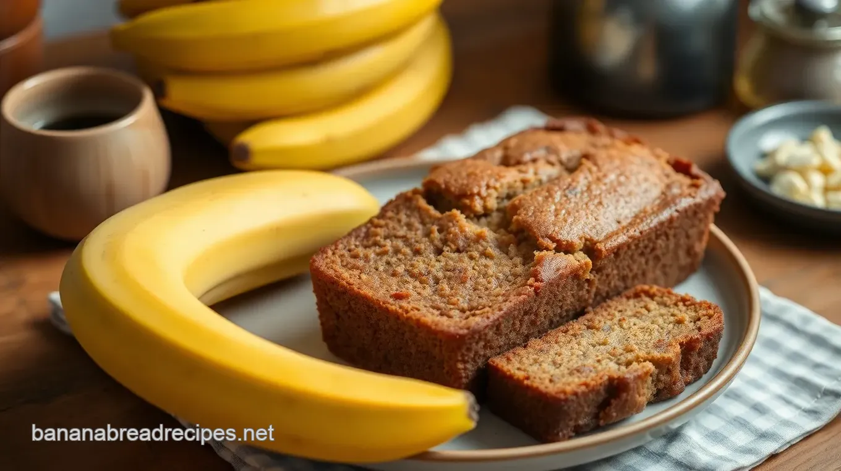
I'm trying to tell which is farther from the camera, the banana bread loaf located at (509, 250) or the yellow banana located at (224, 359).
the banana bread loaf

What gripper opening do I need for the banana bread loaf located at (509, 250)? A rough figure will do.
approximately 9 centimetres

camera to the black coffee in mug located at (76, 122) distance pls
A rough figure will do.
approximately 72 centimetres

